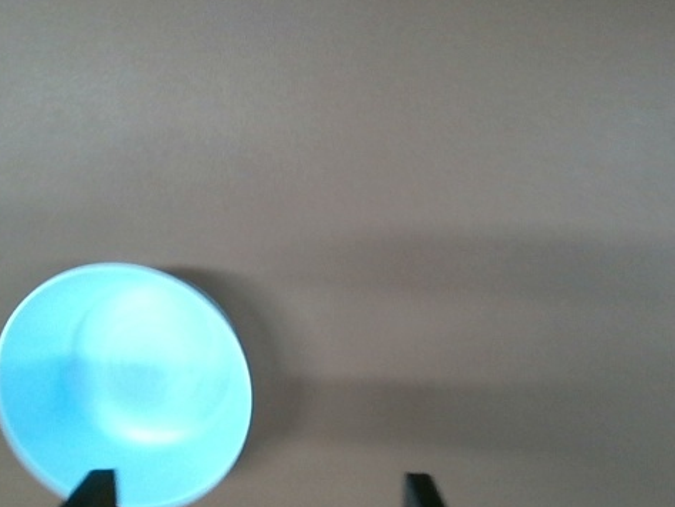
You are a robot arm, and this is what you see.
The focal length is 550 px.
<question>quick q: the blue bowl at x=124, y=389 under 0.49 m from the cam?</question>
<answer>yes</answer>
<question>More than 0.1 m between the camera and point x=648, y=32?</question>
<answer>yes</answer>
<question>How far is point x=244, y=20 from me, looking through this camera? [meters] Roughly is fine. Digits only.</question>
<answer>0.27</answer>
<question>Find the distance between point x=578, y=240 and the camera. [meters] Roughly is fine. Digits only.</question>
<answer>0.28</answer>
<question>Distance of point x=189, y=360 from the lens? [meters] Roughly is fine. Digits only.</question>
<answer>0.28</answer>
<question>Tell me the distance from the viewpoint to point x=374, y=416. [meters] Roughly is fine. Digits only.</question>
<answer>0.29</answer>
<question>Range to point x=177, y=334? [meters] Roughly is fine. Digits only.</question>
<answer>0.28</answer>
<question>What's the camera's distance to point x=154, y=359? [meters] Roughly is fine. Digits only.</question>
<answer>0.28</answer>
